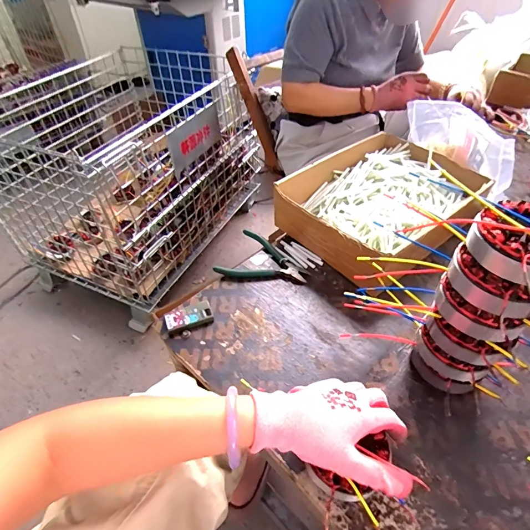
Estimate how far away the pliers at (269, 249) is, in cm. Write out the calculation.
Edge pixels: (243, 232), (308, 274)
Real size across the line of sight ≈ 13.1 cm
Apparent size = sqrt((308 - 243)^2 + (274 - 232)^2) = 77 px
Focal length ≈ 350 px
Distance = focal length * real size / apparent size = 350 * 13.1 / 77 = 59.5 cm
